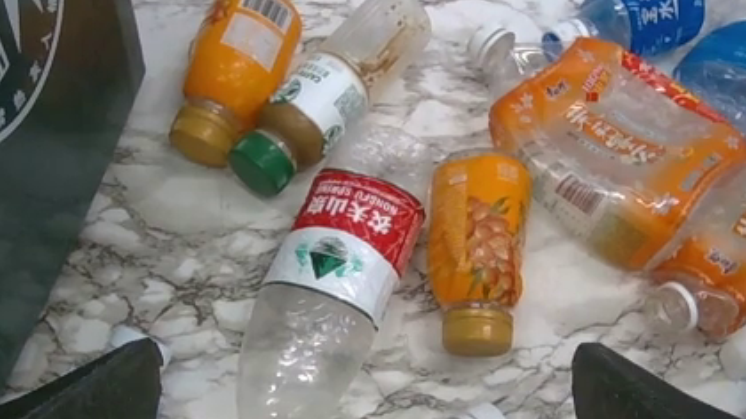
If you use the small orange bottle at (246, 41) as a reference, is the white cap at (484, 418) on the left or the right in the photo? right
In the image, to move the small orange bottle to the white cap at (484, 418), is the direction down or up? down
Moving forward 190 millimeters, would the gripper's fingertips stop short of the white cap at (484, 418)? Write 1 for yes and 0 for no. 0
